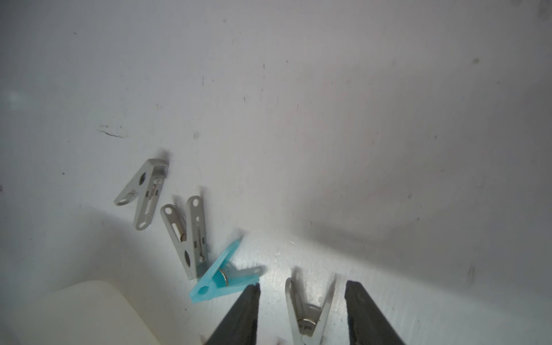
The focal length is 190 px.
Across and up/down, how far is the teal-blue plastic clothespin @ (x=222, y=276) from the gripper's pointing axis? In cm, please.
Move the gripper 5.1 centimeters left and 3.7 centimeters down.
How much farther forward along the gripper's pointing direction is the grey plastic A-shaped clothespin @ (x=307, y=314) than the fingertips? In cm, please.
I'd say 1.6 centimeters.
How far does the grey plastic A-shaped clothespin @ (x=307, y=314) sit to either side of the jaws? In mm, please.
It comes to 10 millimeters right.
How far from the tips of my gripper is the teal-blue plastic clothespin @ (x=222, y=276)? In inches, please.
2.8 inches.
